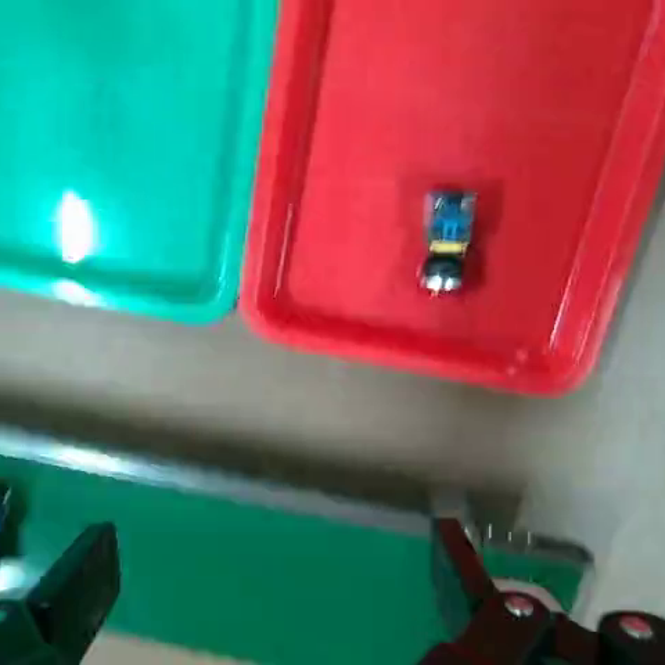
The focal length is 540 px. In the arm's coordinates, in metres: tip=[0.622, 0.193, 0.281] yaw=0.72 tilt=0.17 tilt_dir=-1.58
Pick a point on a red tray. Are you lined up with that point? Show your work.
Red tray: pixel (538, 104)
Spot straight below the gripper: (336, 323)
Offset right in the picture ≈ 0.139 m
Offset up in the picture ≈ 0.155 m
Picture right, in the arm's axes = (cos(yaw), sin(yaw)) = (cos(0.72), sin(0.72)) = (0.752, 0.659)
Picture up, in the arm's axes = (-sin(yaw), cos(yaw)) = (-0.659, 0.752)
Move = offset right × picture right + offset up × picture up = 0.139 × (0.752, 0.659) + 0.155 × (-0.659, 0.752) = (0.002, 0.208) m
New position = tip + move = (0.622, 0.193) + (0.002, 0.208) = (0.624, 0.401) m
Length of the move = √(0.002² + 0.208²) = 0.208 m
Lined up (within 0.02 m)? 0.208 ≥ 0.02, so no
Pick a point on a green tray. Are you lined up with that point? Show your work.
Green tray: pixel (86, 130)
Spot straight below the gripper: (336, 323)
Offset right in the picture ≈ -0.191 m
Offset up in the picture ≈ 0.146 m
Picture right, in the arm's axes = (cos(yaw), sin(yaw)) = (cos(0.72), sin(0.72)) = (0.752, 0.659)
Picture up, in the arm's axes = (-sin(yaw), cos(yaw)) = (-0.659, 0.752)
Move = offset right × picture right + offset up × picture up = -0.191 × (0.752, 0.659) + 0.146 × (-0.659, 0.752) = (-0.240, -0.016) m
New position = tip + move = (0.622, 0.193) + (-0.240, -0.016) = (0.382, 0.177) m
Length of the move = √((-0.240)² + (-0.016)²) = 0.241 m
Lined up (within 0.02 m)? 0.241 ≥ 0.02, so no
